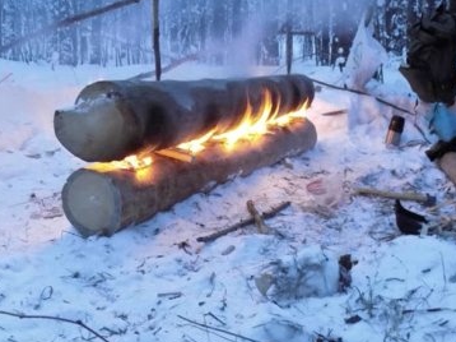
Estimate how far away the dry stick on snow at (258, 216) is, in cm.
485.5
